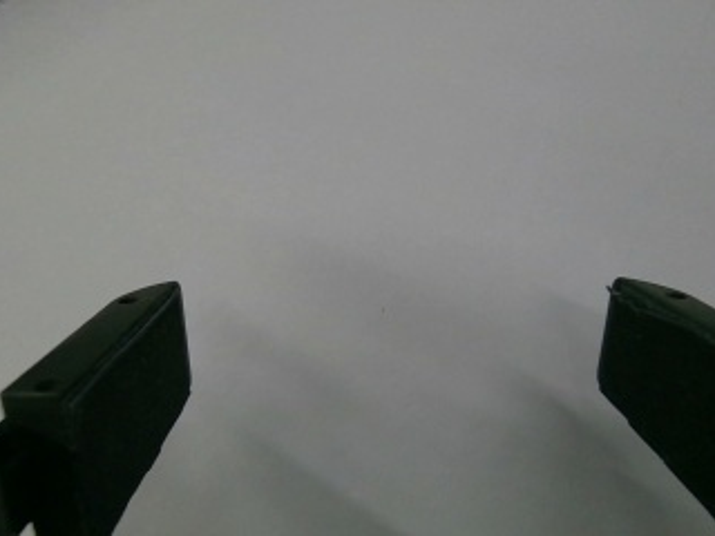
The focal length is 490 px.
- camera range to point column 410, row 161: 16.2 cm
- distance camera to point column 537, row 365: 12.1 cm
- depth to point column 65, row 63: 20.7 cm
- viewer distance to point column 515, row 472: 10.8 cm
